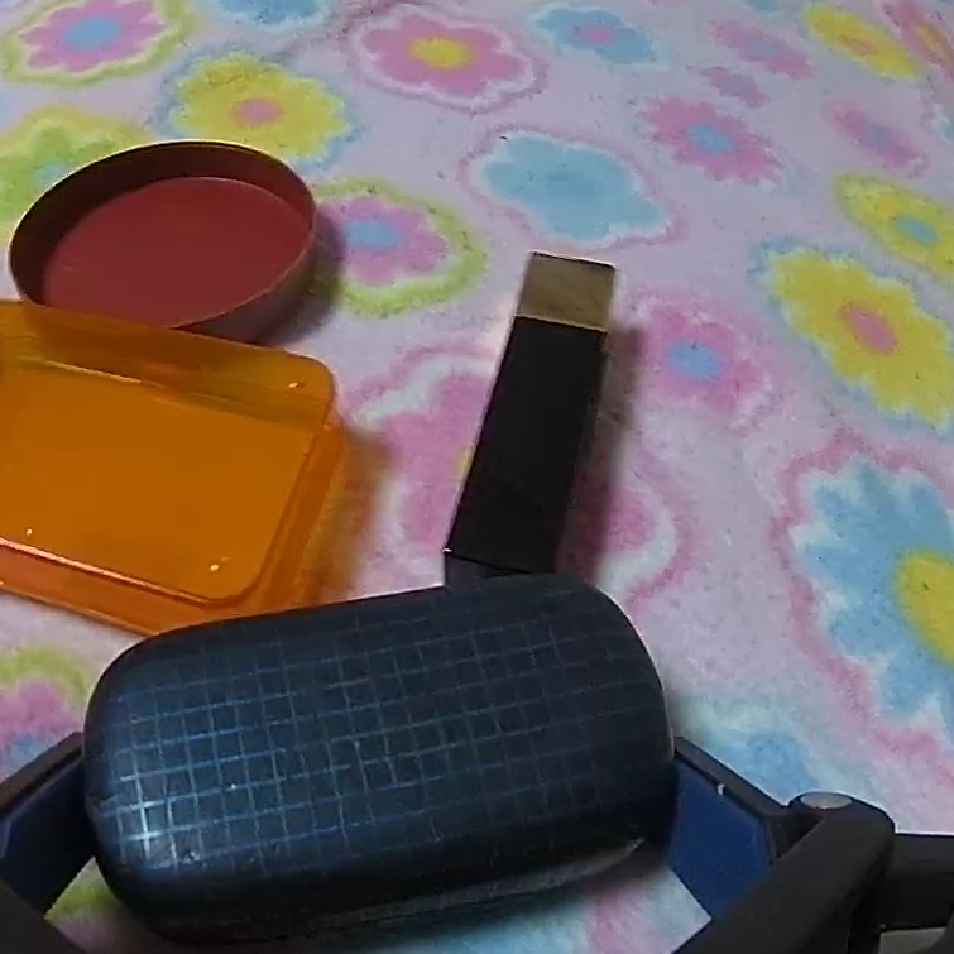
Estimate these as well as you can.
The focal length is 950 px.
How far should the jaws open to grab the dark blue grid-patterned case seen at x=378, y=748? The dark blue grid-patterned case seen at x=378, y=748: about 4.2 cm.
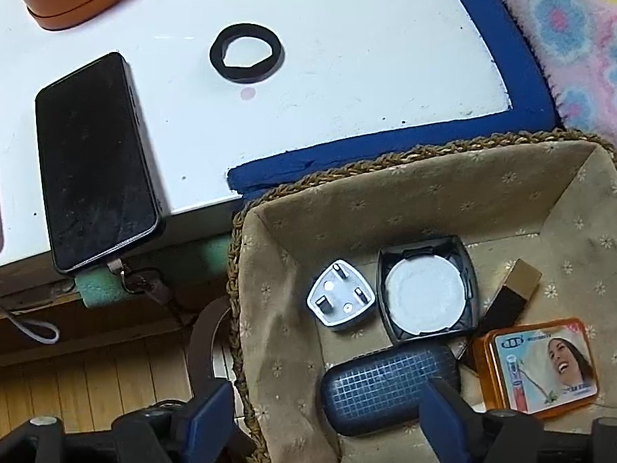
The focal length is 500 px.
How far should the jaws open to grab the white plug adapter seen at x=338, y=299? The white plug adapter seen at x=338, y=299: about 3.8 cm.
